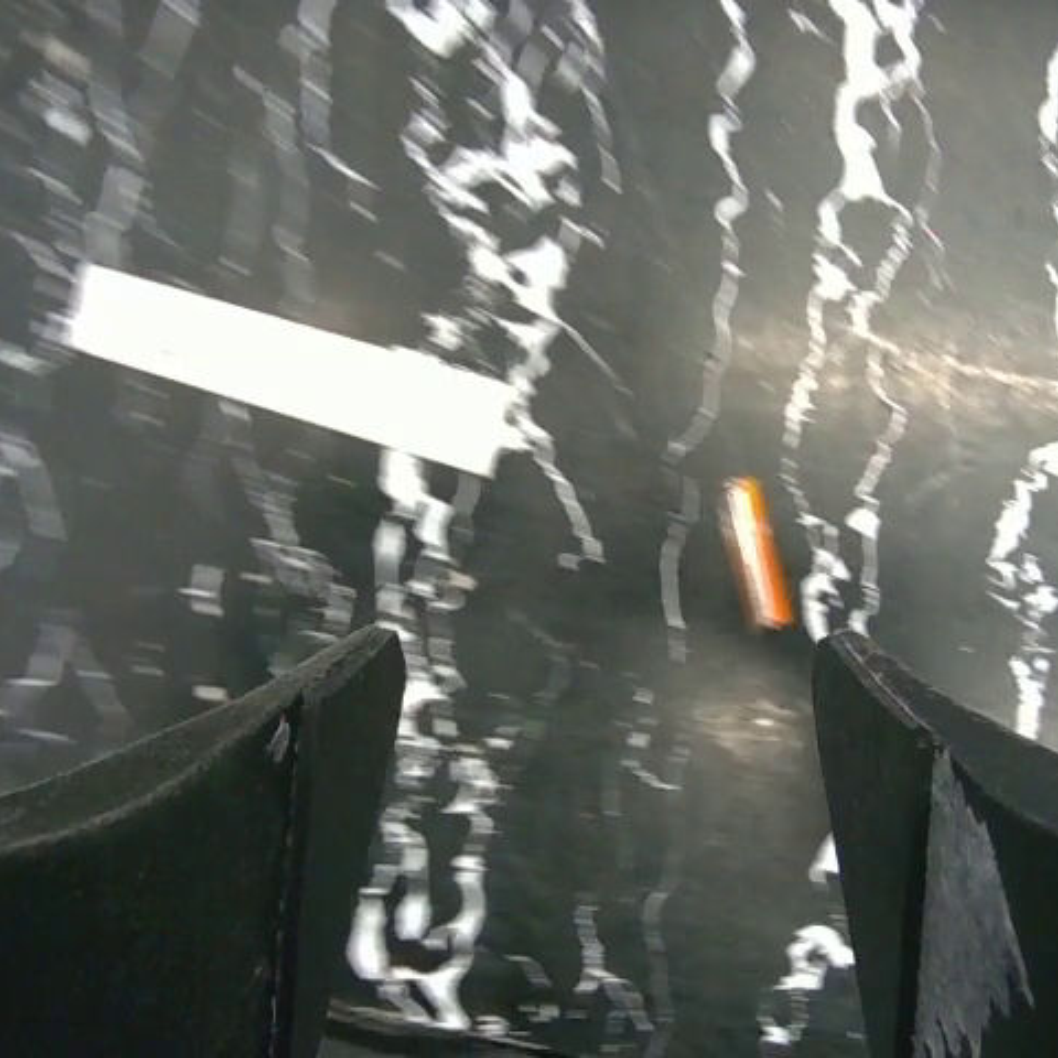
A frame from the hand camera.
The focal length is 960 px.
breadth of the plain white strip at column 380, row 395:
0.03 m
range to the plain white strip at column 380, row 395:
0.30 m
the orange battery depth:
0.27 m
